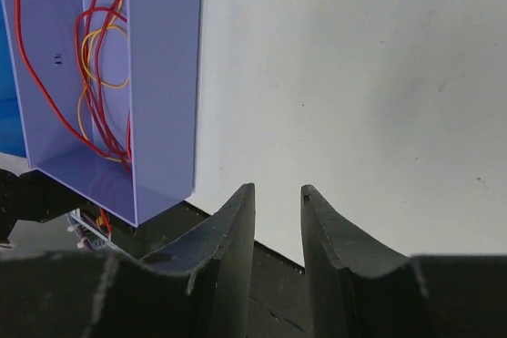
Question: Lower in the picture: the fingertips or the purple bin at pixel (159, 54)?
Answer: The fingertips.

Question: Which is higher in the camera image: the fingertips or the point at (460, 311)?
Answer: The fingertips.

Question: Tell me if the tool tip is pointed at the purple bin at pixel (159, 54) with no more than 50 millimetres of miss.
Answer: No.

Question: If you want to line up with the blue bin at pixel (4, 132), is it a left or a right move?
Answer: left

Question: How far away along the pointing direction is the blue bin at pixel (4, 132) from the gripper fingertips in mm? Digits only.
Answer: 161

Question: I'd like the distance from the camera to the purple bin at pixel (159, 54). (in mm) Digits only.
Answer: 272

